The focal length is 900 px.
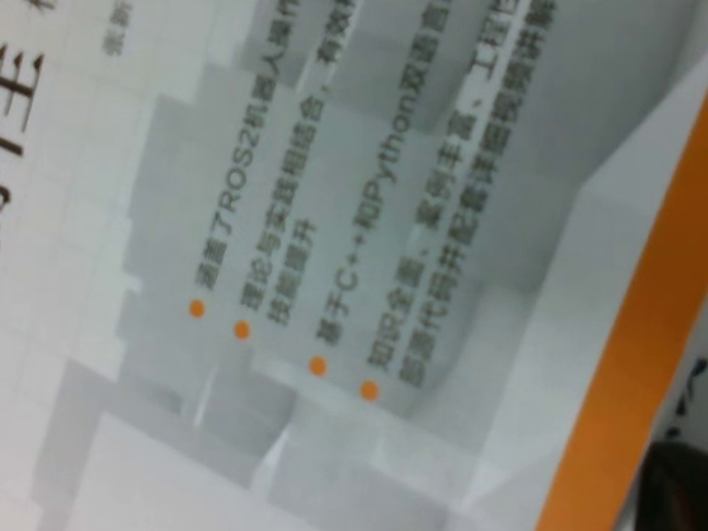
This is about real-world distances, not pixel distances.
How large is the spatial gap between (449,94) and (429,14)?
13 millimetres

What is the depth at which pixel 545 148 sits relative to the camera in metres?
0.129

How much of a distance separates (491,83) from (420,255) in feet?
0.089

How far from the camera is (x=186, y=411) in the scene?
15.1 centimetres

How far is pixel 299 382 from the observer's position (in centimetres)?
14.3

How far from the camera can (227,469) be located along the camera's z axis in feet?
0.488

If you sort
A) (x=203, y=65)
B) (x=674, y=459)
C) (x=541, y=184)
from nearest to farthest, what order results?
(x=674, y=459)
(x=541, y=184)
(x=203, y=65)

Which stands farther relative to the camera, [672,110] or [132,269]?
[132,269]

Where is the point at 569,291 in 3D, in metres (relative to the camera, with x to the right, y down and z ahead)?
(0.030, 0.004, 0.128)

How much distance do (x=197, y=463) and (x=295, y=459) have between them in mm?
18

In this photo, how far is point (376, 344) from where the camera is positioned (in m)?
0.138

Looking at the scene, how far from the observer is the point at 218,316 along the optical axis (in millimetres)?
149

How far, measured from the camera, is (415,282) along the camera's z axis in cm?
13.6

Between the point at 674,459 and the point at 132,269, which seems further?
the point at 132,269

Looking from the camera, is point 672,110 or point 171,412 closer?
point 672,110

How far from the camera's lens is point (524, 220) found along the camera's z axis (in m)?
0.130

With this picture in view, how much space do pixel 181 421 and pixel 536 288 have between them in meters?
0.063

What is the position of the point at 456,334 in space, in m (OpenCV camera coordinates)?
(0.015, 0.010, 0.134)

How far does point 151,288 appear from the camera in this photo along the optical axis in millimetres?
153

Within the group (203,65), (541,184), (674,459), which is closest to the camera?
(674,459)

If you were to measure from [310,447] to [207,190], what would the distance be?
45mm

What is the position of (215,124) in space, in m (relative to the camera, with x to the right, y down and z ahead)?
(-0.023, -0.023, 0.149)
